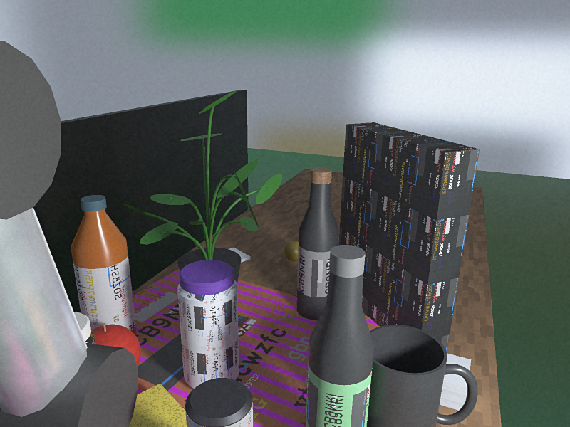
Depth reading at the bottle at [315, 246] (centimeters)? Tell me briefly.
66.7 cm from the camera.
Between the mug at [412, 390] and the bottle at [315, 246], what's the distance (centimeters)? Answer in a sentence.
It comes to 27.3 cm.
Report the point-to-point distance between pixel [414, 319] and pixel [206, 423]. Answer in centimeters. Tell me briefly.
Roughly 35.9 cm in a straight line.
How far back from the lens is the mug at [412, 390] (centimeters)? Tell me briefly.
43.4 cm.
Depth reading at pixel [335, 214] (centimeters)? Answer in a sentence.
Pixel [335, 214] sits about 116.3 cm away.
how far away is pixel [414, 319] from the camera in this shot
Answer in centimeters. Tell me briefly.
61.7 cm or so.
